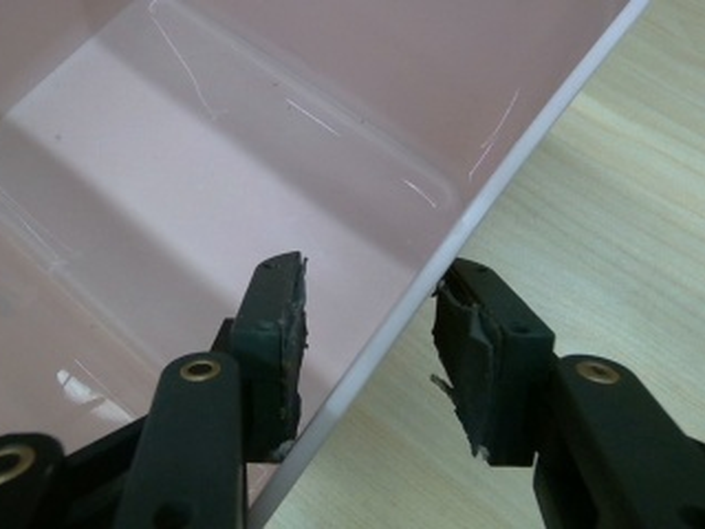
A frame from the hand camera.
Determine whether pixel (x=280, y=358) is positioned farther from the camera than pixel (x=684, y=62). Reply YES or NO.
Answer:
NO
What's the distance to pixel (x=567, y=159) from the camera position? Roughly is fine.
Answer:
220 mm
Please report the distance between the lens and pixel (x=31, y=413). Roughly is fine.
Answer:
187 mm
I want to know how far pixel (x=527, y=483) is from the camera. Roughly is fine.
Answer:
183 mm
